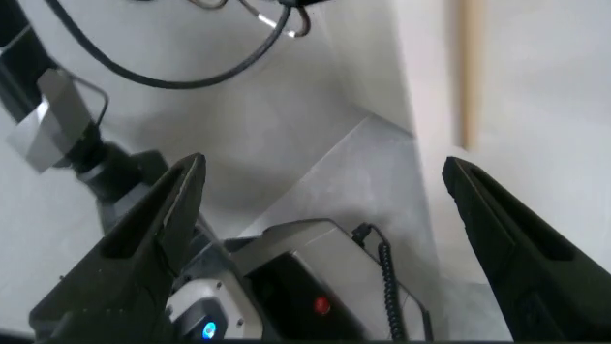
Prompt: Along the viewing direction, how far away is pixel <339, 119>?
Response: 40.7 in

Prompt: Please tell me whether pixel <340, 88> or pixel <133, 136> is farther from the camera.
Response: pixel <340, 88>

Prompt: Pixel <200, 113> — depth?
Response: 32.1 in

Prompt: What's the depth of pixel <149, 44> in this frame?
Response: 26.9 in

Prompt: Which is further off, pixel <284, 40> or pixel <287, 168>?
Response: pixel <287, 168>

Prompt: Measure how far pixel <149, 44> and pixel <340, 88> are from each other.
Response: 21.0 in

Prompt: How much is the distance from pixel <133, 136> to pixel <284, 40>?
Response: 17.7 in

